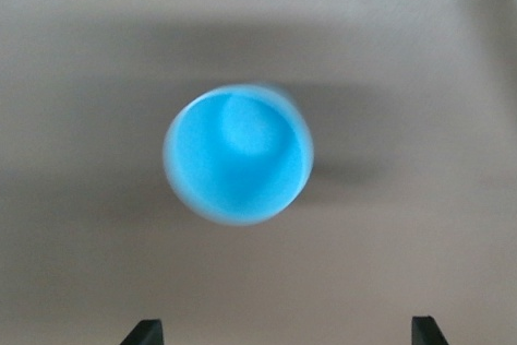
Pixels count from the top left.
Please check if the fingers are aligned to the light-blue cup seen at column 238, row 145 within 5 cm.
No
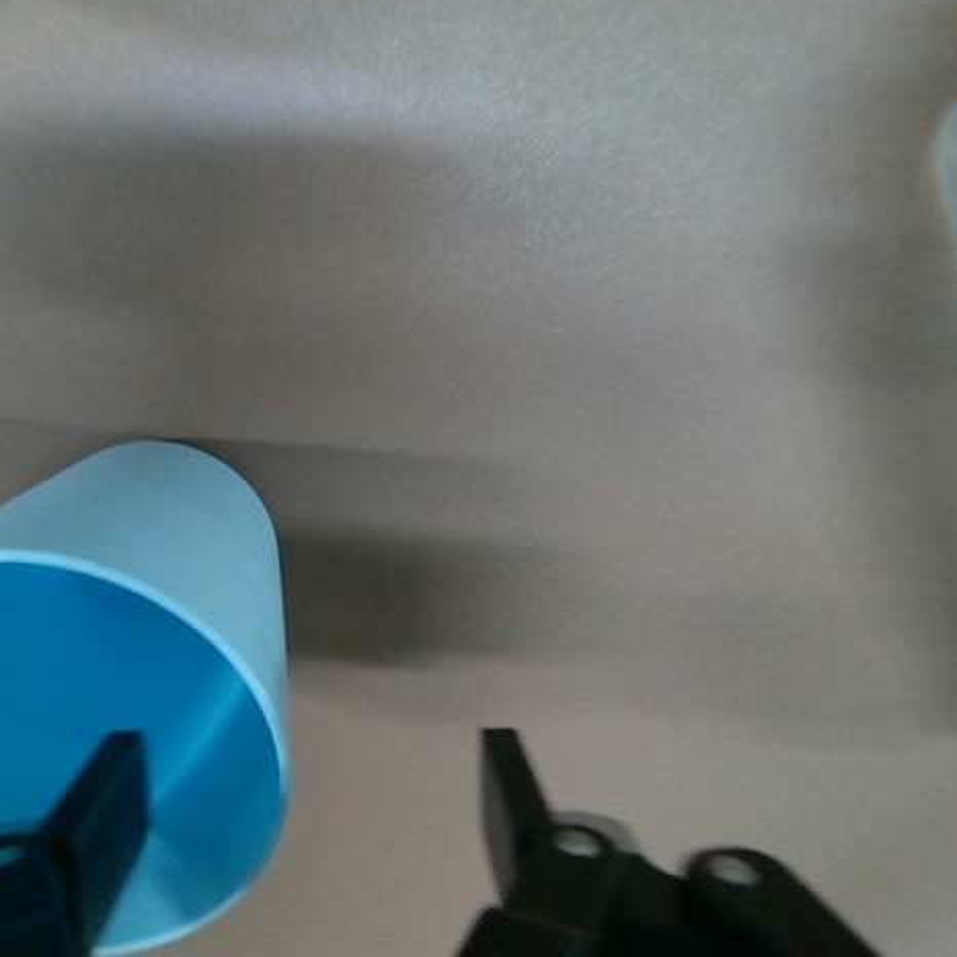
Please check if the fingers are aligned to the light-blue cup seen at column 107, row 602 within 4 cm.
No
